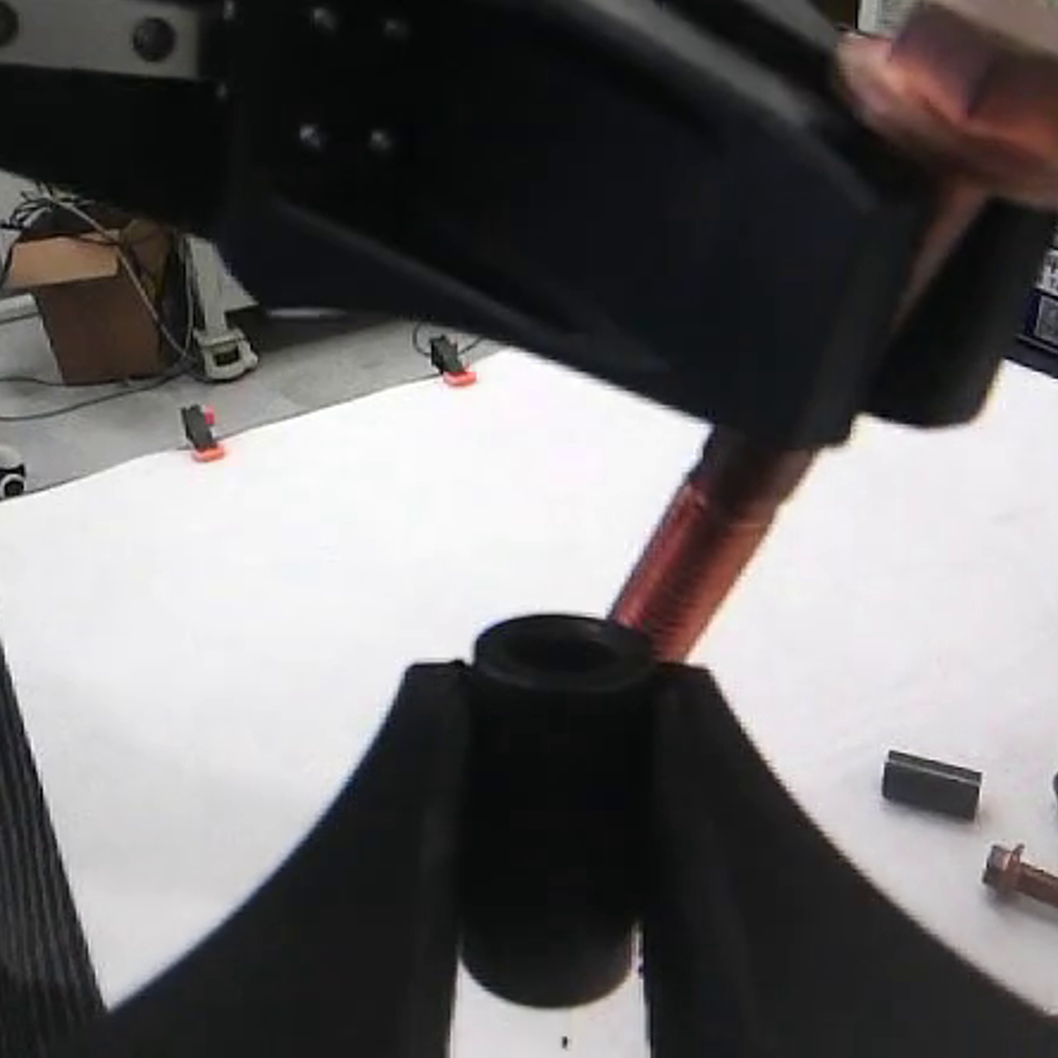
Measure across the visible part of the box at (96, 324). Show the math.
Real size ≈ 32.5 cm
Endpoints: (84, 234), (105, 381)
Apparent size = √((105 - 84)² + (381 - 234)²) = 148 px
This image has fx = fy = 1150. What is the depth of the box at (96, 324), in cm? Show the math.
Distance from the camera = focal length · real size / apparent size = 1150 · 32.5 / 148 = 252.5 cm
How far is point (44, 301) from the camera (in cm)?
249.0
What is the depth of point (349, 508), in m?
0.651
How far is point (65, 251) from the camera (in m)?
2.489
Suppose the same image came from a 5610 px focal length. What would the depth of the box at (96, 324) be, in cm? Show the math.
Distance from the camera = focal length · real size / apparent size = 5610 · 32.5 / 148 = 1231.9 cm
